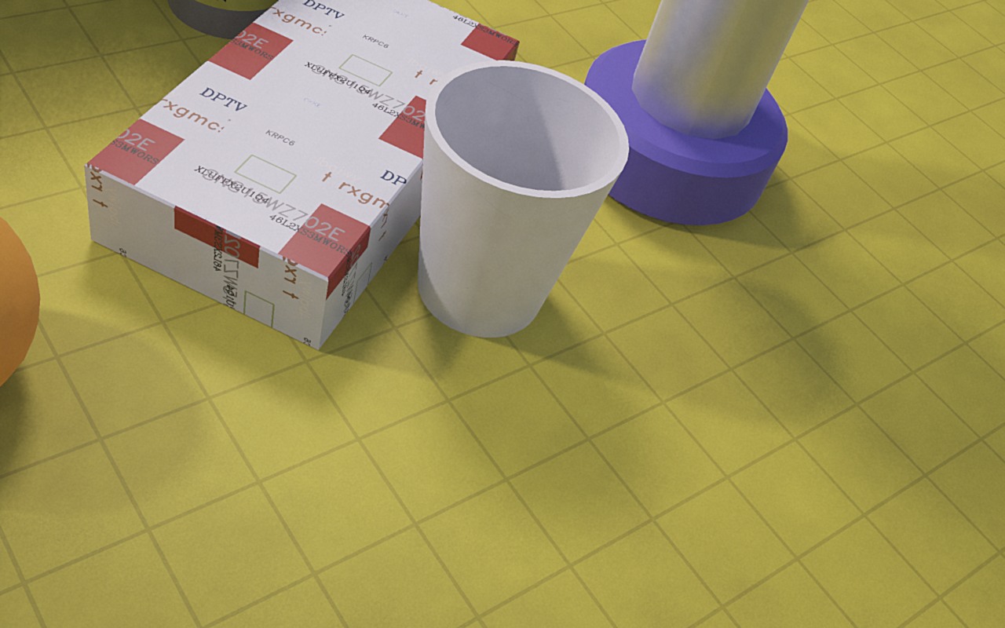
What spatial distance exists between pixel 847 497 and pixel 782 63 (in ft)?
0.863

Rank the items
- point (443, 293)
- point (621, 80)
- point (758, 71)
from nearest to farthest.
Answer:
point (443, 293), point (758, 71), point (621, 80)

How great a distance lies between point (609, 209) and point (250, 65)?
0.510 ft

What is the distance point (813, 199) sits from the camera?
0.490 m

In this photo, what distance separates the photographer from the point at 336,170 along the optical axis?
38.1cm

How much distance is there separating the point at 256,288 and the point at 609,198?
0.165 metres

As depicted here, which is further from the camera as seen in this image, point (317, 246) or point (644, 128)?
point (644, 128)

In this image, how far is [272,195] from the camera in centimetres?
36.6

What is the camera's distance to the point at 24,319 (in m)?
0.311

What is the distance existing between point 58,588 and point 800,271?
307 mm

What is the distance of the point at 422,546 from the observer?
33.3cm

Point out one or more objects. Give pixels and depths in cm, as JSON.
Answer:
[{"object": "cup", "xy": [495, 223], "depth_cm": 34.1}]

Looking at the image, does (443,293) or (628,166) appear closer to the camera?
(443,293)

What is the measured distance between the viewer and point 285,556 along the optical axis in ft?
1.055

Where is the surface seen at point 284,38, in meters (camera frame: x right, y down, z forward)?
(-0.085, -0.107, 0.423)

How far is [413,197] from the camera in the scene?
40.4 cm

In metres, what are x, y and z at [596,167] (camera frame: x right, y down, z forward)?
(0.032, -0.050, 0.371)

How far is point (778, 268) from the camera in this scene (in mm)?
454
